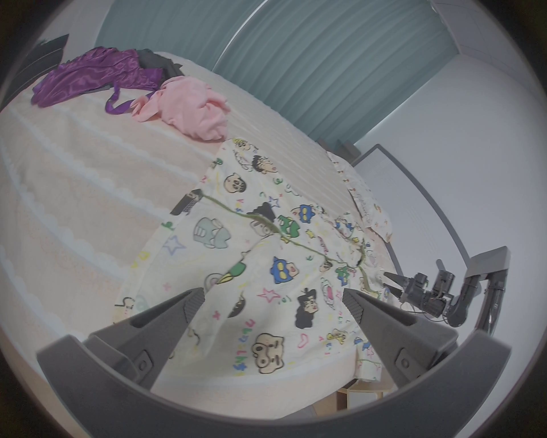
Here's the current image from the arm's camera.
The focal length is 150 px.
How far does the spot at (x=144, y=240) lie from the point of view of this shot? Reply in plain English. About 11.9 cm.
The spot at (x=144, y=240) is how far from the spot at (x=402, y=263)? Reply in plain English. I'd say 117.0 cm.
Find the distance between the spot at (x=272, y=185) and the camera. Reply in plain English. Around 30.5 cm.
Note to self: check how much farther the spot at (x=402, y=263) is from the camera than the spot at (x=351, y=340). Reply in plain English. Roughly 52.5 cm.
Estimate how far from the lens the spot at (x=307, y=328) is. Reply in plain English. It's 17.2 cm away.
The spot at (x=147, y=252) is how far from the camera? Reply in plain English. Maybe 11.4 cm.
